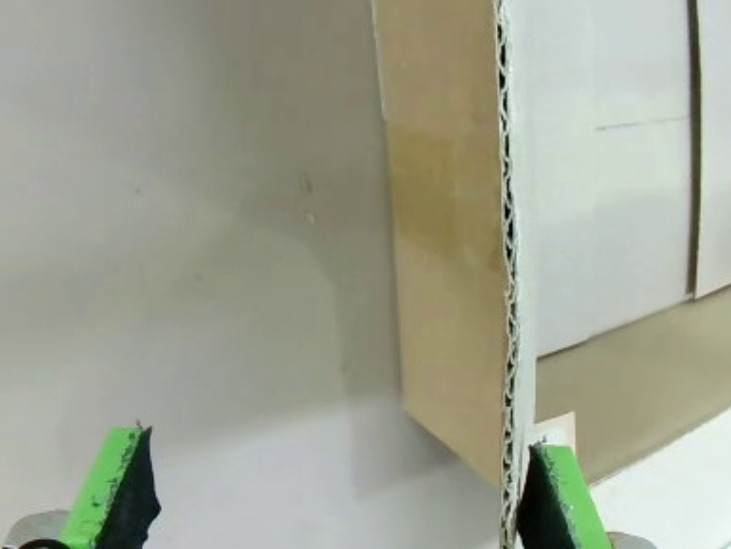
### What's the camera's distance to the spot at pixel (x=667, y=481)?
About 30.3 cm

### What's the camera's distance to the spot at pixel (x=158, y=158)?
About 26.6 cm

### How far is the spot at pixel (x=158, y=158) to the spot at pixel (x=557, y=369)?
About 23.8 cm

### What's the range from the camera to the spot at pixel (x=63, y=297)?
About 26.1 cm

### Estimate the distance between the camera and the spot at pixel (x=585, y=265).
About 38.4 cm

